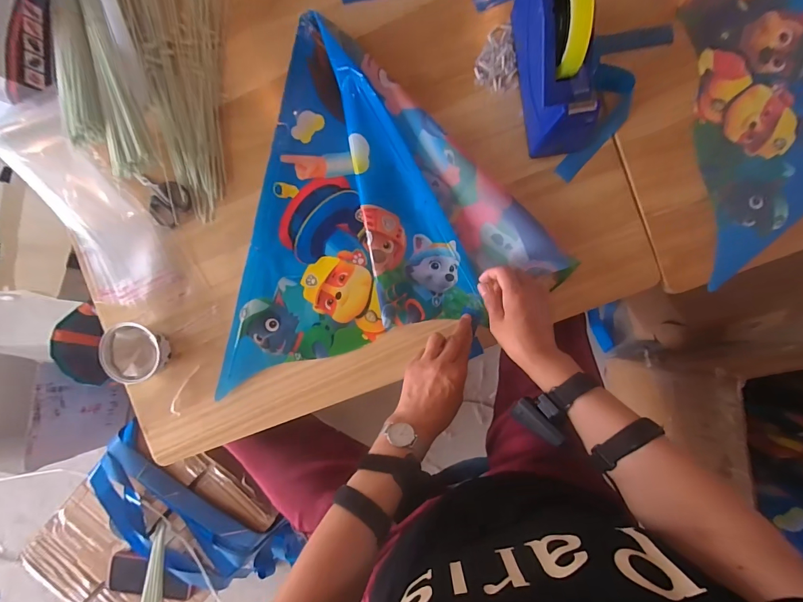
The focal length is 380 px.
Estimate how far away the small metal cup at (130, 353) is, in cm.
53.2
